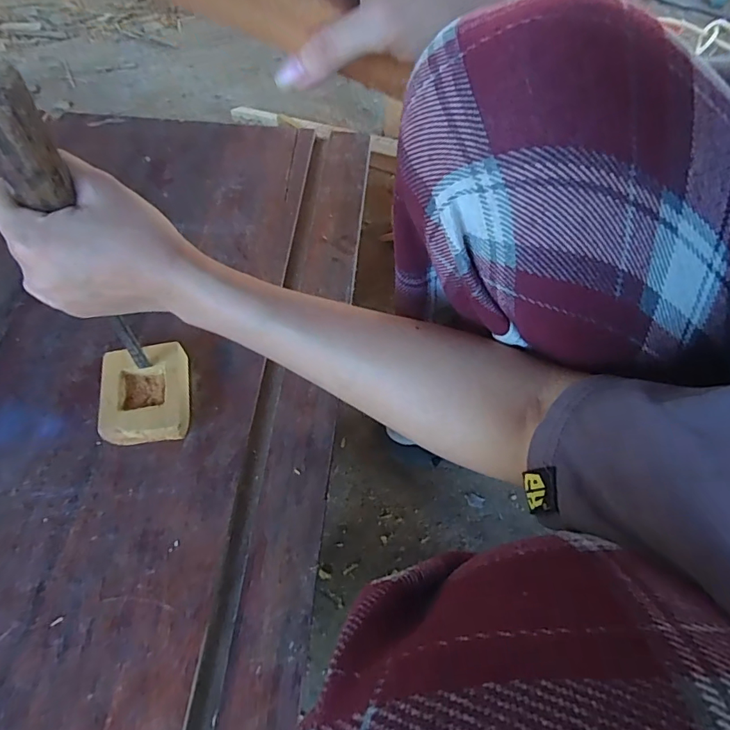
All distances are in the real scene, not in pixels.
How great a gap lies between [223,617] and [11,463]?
223 mm

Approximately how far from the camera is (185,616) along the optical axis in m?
0.34

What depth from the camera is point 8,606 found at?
345mm

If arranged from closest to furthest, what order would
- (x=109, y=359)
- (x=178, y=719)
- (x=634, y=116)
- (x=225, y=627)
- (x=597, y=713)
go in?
(x=597, y=713) → (x=634, y=116) → (x=178, y=719) → (x=225, y=627) → (x=109, y=359)

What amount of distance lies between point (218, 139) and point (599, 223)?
0.55 m

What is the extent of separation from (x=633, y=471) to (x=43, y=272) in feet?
0.99

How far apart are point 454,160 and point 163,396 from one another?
319 mm

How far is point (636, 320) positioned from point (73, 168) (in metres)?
0.32

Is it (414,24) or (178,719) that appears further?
(178,719)

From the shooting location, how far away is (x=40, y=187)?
0.25 m

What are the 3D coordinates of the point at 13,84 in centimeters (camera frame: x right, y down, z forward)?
(-15.9, -12.7, 21.4)

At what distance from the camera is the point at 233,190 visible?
1.860ft

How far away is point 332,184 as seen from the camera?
22.57 inches

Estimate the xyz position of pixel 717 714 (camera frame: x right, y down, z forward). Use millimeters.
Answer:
(67, 66, 90)

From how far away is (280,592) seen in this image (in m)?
0.35

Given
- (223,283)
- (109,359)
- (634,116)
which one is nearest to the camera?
(634,116)

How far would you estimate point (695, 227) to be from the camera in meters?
0.20

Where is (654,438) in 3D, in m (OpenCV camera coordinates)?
(0.103, 0.026, 0.169)

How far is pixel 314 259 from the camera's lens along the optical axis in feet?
1.69

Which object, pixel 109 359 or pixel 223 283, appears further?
pixel 109 359

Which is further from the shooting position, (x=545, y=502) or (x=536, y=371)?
(x=536, y=371)

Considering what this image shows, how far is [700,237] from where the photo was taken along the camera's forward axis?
0.21 m

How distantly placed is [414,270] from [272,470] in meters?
0.20
